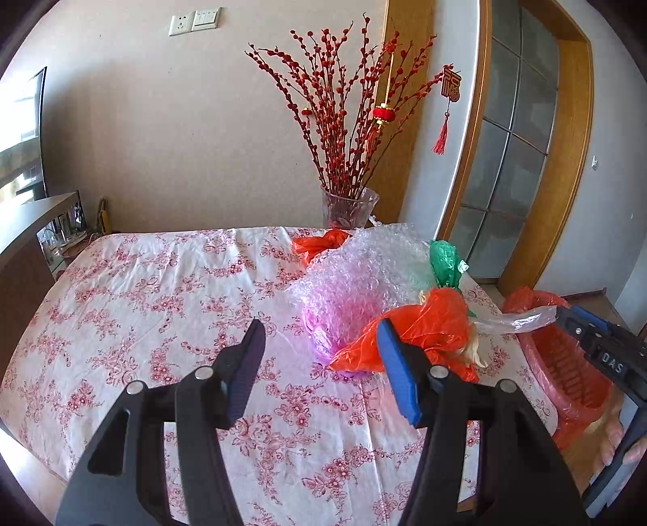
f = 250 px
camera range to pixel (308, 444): 15.1 cm
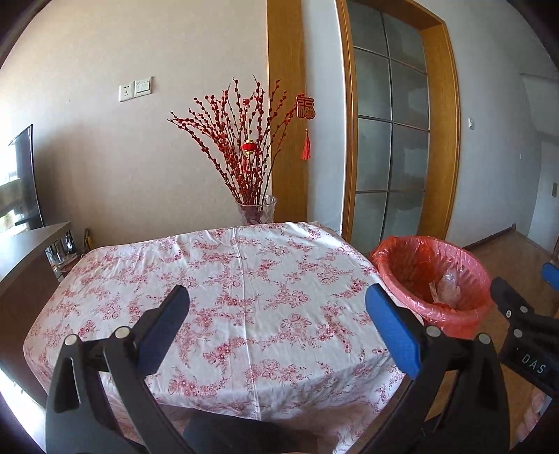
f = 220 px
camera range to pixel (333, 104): 83.7 cm
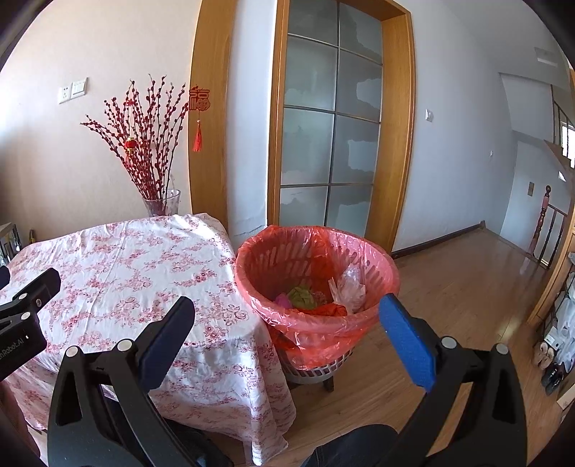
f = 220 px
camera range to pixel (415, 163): 138.9 cm
